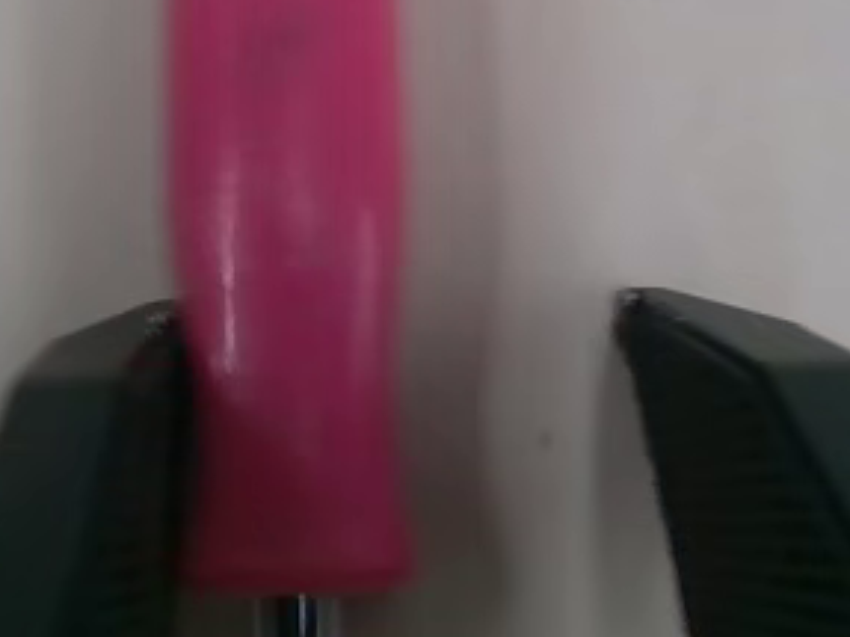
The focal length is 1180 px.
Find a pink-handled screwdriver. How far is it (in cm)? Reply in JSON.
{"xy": [282, 13], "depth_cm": 10.0}
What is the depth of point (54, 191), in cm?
10.2
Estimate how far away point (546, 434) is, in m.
0.10
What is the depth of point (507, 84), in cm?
10.5
